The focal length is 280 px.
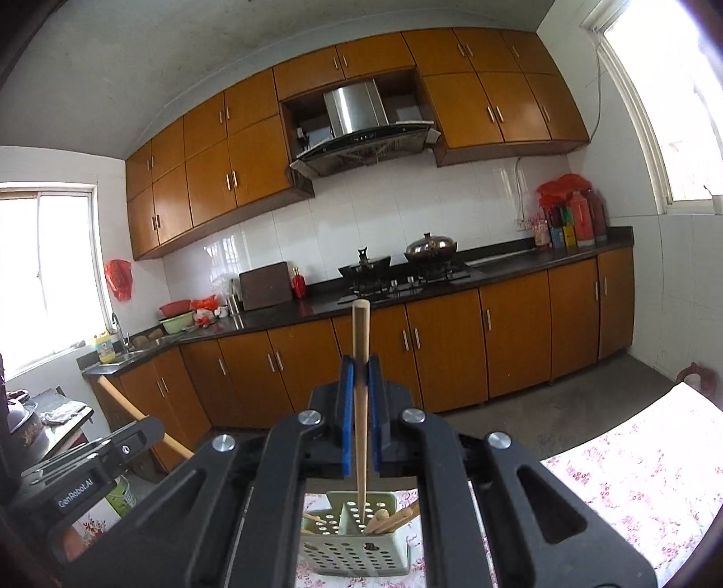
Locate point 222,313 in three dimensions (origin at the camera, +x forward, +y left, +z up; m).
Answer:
(2.037, 1.108, -0.143)

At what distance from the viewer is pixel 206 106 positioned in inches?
58.42

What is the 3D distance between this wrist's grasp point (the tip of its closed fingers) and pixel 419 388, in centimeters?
142.8

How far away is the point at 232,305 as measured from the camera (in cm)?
201.8

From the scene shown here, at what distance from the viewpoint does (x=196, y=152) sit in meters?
1.559

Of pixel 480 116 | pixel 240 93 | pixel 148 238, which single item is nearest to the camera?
pixel 480 116

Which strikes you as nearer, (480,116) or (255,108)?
(480,116)

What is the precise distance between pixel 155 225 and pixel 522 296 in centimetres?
256.6

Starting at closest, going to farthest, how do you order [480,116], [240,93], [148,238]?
[480,116] → [240,93] → [148,238]

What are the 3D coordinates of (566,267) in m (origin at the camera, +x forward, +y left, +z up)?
(1.199, -1.122, 0.148)

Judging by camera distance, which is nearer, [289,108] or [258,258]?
[289,108]

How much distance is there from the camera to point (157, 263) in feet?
6.941

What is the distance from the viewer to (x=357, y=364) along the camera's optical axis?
0.385 feet

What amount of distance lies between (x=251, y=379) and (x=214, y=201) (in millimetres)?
1184

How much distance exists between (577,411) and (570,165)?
179.9 centimetres

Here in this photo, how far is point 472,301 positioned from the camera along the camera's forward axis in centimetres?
131.2

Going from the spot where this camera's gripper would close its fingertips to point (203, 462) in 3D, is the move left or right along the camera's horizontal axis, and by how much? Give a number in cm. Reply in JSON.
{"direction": "left", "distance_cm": 4.3}

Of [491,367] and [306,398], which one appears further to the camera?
[306,398]

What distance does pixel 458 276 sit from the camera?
145.7 cm

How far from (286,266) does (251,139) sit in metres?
0.939

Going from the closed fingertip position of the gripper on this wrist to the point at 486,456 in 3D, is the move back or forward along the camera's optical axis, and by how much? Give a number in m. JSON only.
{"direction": "back", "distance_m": 0.067}

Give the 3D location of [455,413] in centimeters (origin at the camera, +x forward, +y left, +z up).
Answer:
(147.1, -56.5, -69.6)

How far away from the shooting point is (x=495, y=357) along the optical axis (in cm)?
134.9

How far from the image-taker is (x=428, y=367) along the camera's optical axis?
140.7cm

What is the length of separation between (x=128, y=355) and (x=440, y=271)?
85.52 inches

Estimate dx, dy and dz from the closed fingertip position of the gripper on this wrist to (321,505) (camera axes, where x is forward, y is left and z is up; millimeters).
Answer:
(247, 67, -327)

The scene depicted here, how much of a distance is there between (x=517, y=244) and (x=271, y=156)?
1763 millimetres
